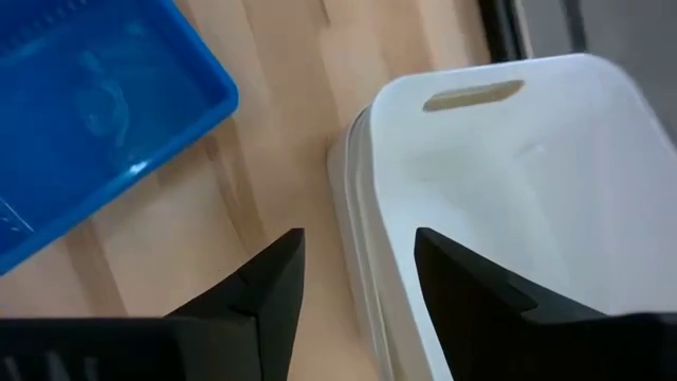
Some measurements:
(1) State whether the white baskets at (508, 201) appears left or right of the gripper. Format: JSON
Solution: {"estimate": "right"}
